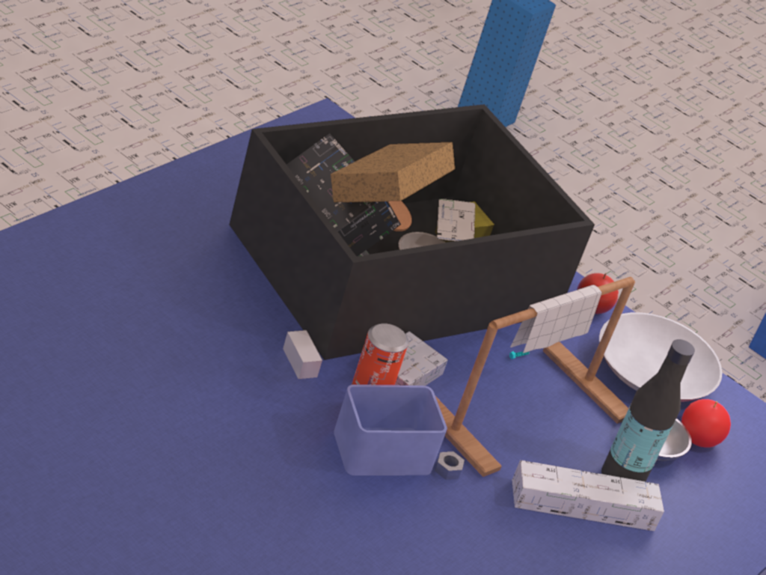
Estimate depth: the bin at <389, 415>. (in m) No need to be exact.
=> 2.2 m.
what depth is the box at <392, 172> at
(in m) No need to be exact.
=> 2.2 m.
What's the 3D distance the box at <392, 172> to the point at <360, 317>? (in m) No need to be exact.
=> 0.2 m.
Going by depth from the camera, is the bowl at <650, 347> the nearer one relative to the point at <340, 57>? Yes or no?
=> Yes.
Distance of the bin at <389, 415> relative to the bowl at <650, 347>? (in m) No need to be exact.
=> 0.5 m.
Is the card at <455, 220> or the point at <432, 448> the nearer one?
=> The point at <432, 448>.
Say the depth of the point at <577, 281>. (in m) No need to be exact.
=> 2.6 m.
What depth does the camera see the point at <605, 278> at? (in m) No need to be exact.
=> 2.5 m.
